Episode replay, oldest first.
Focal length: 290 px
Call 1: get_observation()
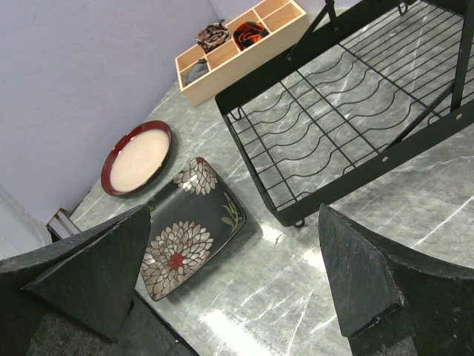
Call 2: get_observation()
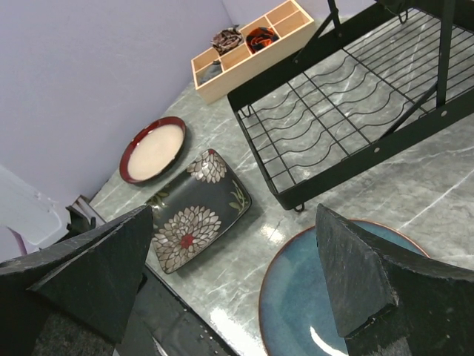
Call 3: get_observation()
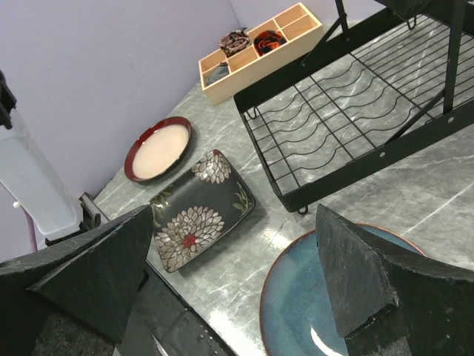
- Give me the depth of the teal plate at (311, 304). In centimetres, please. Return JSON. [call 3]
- {"result_cm": 37}
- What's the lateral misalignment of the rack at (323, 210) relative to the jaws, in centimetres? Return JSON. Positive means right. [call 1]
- {"right_cm": 4}
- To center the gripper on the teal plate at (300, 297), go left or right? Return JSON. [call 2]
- {"result": "right"}
